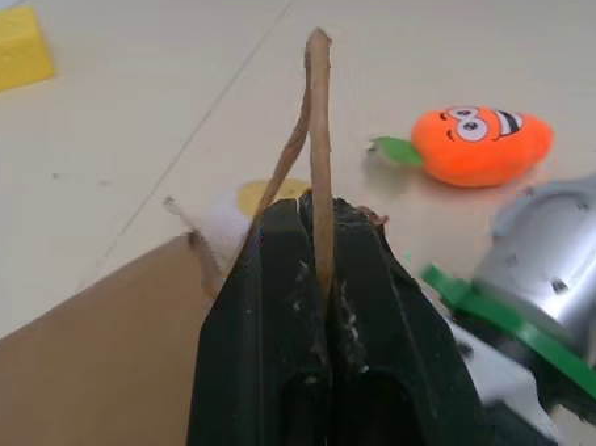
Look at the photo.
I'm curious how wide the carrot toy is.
2.2 inches
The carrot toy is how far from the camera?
13.3 inches
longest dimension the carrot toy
4.3 inches
